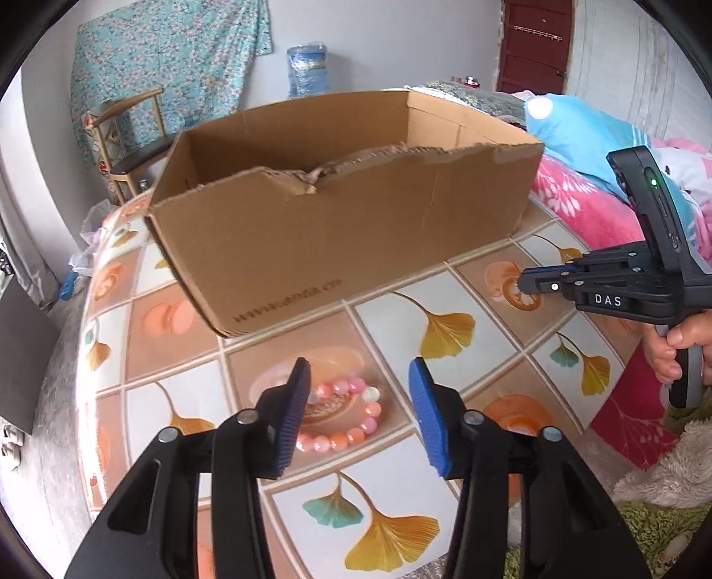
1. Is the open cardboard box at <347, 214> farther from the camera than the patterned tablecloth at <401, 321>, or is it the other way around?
the patterned tablecloth
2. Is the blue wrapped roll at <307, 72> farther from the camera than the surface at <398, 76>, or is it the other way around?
the surface at <398, 76>
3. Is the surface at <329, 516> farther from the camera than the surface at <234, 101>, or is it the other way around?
the surface at <234, 101>
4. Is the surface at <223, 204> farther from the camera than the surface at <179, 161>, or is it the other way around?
the surface at <179, 161>
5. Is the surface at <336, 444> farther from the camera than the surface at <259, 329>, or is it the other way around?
the surface at <259, 329>
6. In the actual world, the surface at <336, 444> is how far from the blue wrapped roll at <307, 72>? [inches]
71.5 in
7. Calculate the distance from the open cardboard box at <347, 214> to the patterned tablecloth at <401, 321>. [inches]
3.4 in
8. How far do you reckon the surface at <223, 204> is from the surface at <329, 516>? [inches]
6.5 in
